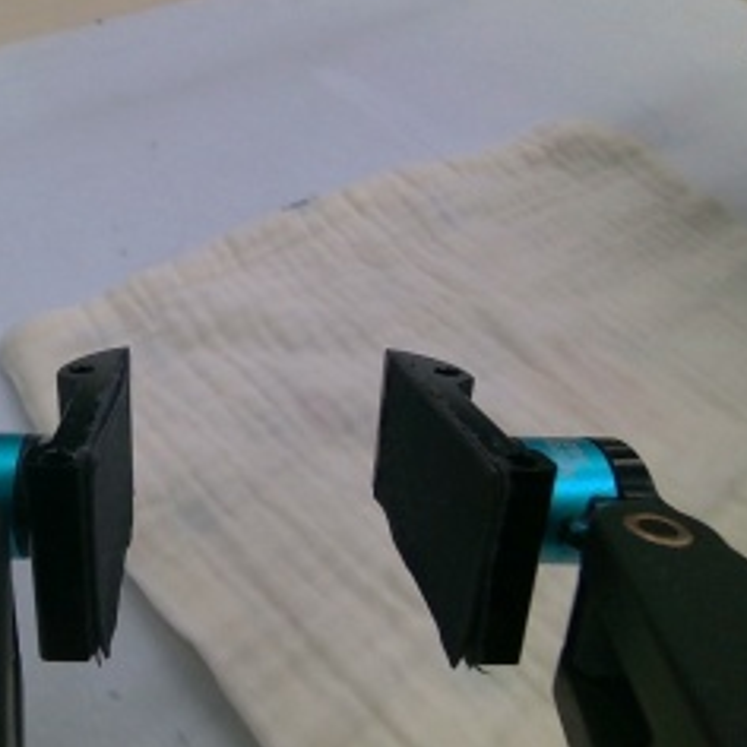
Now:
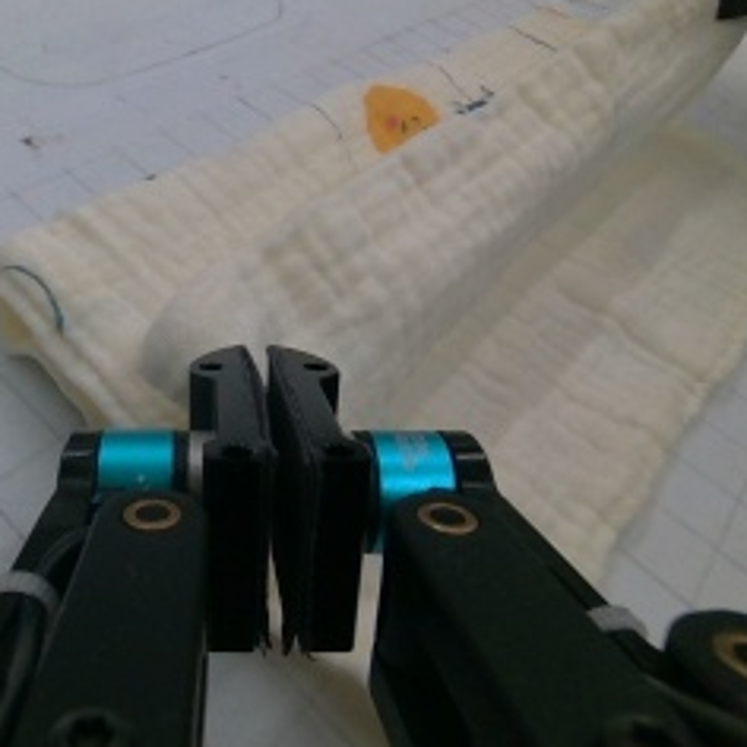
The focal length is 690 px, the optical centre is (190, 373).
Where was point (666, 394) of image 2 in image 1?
out of view
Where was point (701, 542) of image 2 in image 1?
out of view
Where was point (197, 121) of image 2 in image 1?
hidden
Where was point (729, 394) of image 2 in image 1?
out of view
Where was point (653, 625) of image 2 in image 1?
out of view
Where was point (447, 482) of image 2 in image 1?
on the gripper
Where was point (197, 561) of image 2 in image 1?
on the gripper
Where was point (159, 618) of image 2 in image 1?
on the gripper
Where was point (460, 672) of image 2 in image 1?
on the gripper
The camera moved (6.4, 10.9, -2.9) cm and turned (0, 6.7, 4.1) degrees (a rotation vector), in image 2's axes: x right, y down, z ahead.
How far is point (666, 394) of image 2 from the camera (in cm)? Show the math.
In image 1: out of view, so can't triangulate
Depth by eye ≈ 19.2 cm
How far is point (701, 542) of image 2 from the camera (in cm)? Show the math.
In image 1: out of view, so can't triangulate
Depth by eye ≈ 16.2 cm
